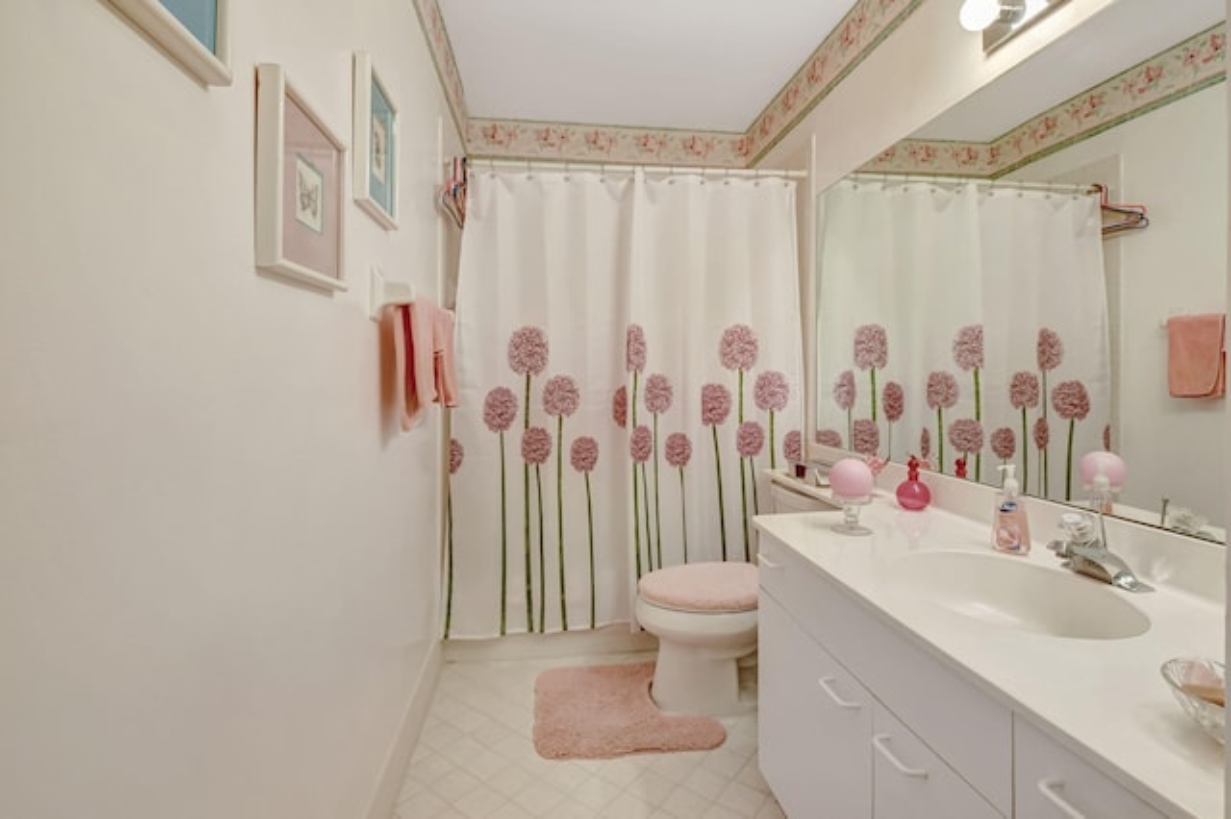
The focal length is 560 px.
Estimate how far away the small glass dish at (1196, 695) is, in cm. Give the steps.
Edges: (1215, 661), (1215, 741)
True size ≈ 8.8 cm
Size in the image = 741 − 661 = 80 px
Depth = focal length × true size / size in the image = 560 × 8.8 / 80 = 61.6 cm
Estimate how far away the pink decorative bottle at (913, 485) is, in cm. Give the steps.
Edges: (908, 459), (925, 509)
True size ≈ 15.3 cm
Size in the image = √((925 − 908)² + (509 − 459)²) = 53 px
Depth = focal length × true size / size in the image = 560 × 15.3 / 53 = 161.7 cm
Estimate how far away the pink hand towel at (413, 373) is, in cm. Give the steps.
Edges: (398, 304), (411, 428)
True size ≈ 32.1 cm
Size in the image = √((411 − 398)² + (428 − 304)²) = 125 px
Depth = focal length × true size / size in the image = 560 × 32.1 / 125 = 143.8 cm
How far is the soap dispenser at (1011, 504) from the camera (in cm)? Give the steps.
Edges: (1012, 464), (1012, 554)
True size ≈ 19.7 cm
Size in the image = 554 − 464 = 90 px
Depth = focal length × true size / size in the image = 560 × 19.7 / 90 = 122.6 cm
